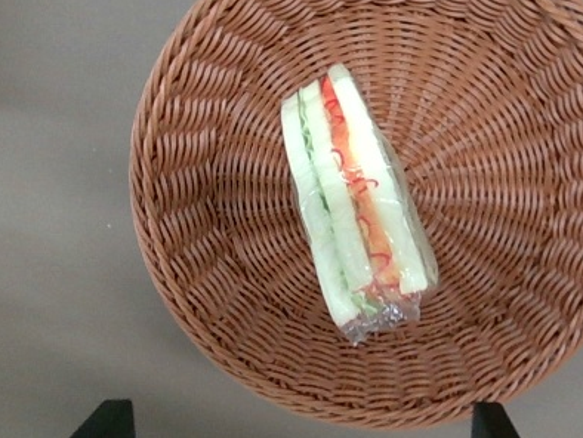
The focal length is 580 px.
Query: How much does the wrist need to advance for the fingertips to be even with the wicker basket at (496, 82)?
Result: Approx. 19.9 cm.
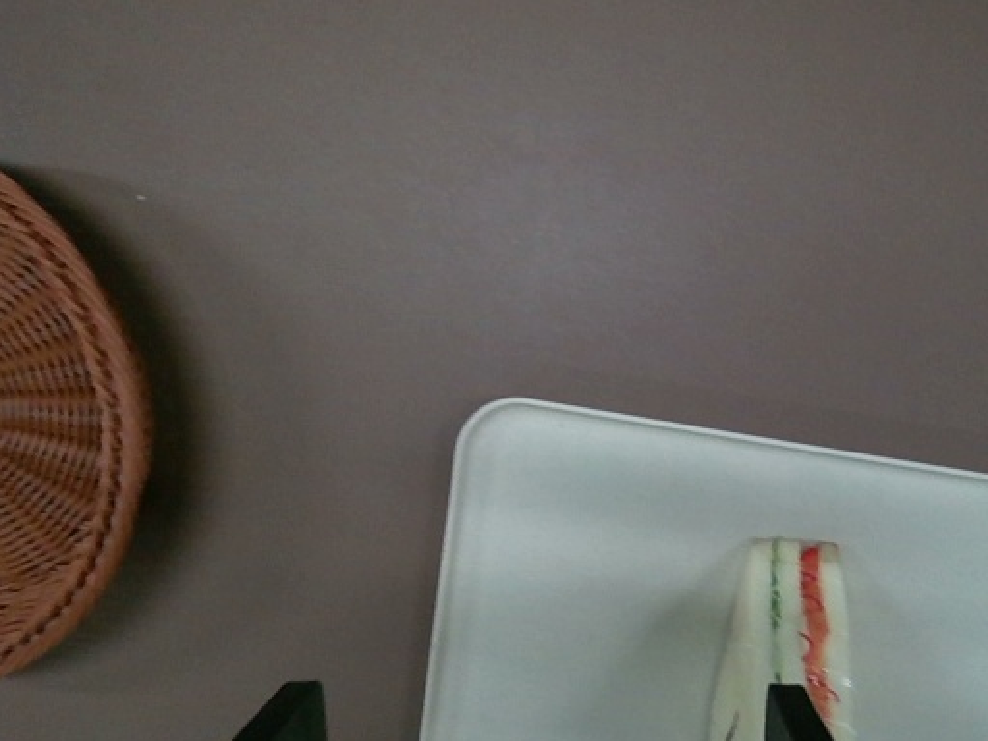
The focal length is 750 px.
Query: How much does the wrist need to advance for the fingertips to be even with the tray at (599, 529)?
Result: Approx. 24.9 cm.
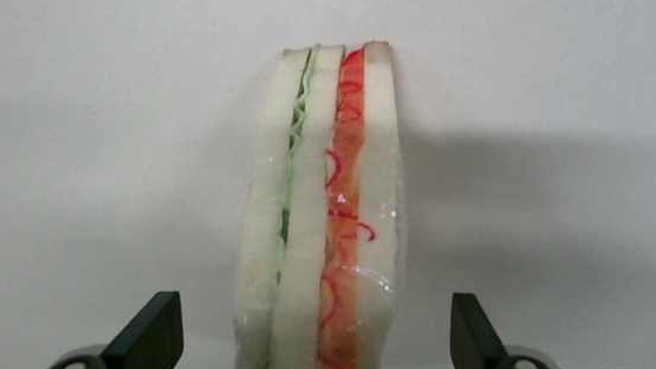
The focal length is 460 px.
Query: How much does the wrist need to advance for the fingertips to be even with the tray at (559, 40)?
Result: Approx. 4.6 cm.
